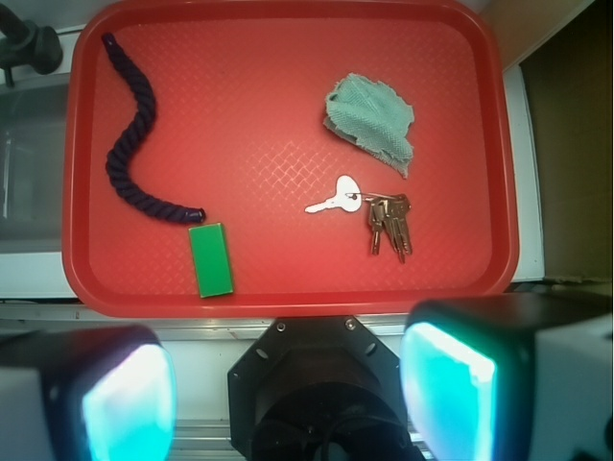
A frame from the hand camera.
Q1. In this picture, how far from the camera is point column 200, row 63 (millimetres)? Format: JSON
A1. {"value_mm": 301}

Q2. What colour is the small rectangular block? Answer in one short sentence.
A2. The block is green.

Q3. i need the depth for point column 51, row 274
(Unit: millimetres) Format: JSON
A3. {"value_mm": 292}

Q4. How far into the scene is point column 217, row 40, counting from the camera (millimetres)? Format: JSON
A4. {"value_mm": 302}

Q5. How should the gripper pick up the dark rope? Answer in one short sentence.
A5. Close the fingers across the rope near its middle and lift it slowly, since it can bend and its ends may hang down.

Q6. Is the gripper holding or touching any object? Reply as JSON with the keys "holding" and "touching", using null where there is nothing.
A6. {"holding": null, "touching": null}

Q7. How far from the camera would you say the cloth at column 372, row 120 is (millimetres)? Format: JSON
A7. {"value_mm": 284}

